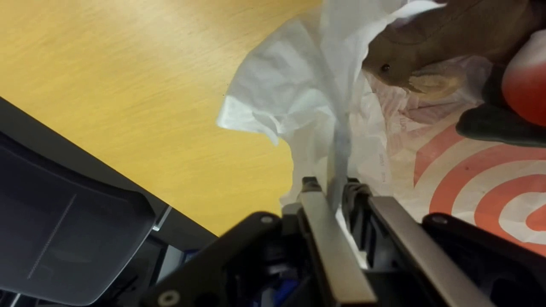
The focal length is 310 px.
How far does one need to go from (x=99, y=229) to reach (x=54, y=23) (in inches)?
21.89

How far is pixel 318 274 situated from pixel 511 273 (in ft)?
0.208

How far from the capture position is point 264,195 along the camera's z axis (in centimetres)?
61.3

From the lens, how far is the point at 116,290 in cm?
432.3

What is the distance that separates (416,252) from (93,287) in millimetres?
829

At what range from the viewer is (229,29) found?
338mm

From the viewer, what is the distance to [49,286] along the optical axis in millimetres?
702

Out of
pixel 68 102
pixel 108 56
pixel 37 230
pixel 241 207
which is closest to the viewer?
pixel 108 56

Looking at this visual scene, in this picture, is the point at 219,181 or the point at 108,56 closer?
the point at 108,56

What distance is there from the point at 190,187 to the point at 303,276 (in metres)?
0.536

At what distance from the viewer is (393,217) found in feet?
0.396

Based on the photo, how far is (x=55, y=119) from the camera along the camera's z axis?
492 mm

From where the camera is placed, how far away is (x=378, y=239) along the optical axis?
0.405 feet

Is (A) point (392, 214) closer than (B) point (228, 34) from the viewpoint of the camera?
Yes

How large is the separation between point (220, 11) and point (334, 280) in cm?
31.2

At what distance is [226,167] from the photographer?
0.551 metres

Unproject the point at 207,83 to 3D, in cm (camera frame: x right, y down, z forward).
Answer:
(-8.6, -9.3, 40.2)

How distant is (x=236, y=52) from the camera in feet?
1.181

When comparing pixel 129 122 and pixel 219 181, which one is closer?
pixel 129 122

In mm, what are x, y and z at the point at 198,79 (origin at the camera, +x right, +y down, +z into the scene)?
(-96, -97, 399)

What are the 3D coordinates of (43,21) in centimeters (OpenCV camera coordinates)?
(-26.1, -15.2, 35.5)

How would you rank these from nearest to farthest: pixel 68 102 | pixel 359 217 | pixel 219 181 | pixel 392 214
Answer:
pixel 392 214
pixel 359 217
pixel 68 102
pixel 219 181

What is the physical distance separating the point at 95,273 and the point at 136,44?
1.976ft
